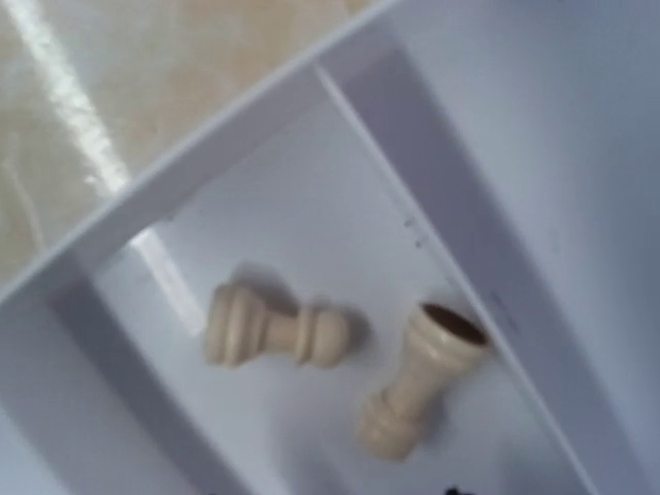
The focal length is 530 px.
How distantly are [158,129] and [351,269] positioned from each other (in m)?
0.051

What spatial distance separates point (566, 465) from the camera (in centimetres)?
11.8

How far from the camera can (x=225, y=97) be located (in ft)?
0.354

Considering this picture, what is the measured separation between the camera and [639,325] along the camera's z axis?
0.111 meters

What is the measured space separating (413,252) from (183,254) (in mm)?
49

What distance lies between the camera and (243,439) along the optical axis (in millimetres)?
119

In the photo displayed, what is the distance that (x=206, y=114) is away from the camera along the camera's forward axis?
10.9 centimetres

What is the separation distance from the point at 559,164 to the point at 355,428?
0.073 meters

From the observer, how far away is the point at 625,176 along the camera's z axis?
10.6cm

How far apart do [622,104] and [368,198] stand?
0.196 ft

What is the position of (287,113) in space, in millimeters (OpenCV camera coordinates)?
(-7, -25, 95)

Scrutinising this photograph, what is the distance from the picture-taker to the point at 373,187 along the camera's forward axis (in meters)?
0.107

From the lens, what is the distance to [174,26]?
0.347 ft

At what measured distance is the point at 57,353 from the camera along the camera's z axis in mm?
110

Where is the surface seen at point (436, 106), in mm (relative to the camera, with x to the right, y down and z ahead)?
(23, -29, 105)

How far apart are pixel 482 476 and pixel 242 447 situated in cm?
5.8

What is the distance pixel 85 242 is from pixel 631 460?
13.4 cm

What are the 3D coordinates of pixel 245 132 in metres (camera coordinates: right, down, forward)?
(-0.013, -0.020, 0.088)
